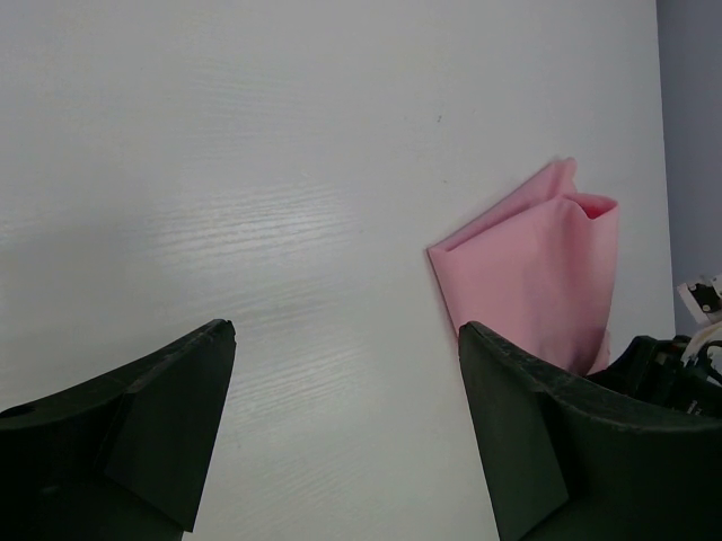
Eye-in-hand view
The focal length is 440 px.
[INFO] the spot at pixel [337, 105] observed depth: 0.297 m
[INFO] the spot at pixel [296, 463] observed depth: 0.283 m
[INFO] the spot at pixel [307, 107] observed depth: 0.284 m
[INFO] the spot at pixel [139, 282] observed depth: 0.228 m
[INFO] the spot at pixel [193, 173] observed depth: 0.243 m
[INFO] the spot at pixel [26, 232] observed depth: 0.200 m
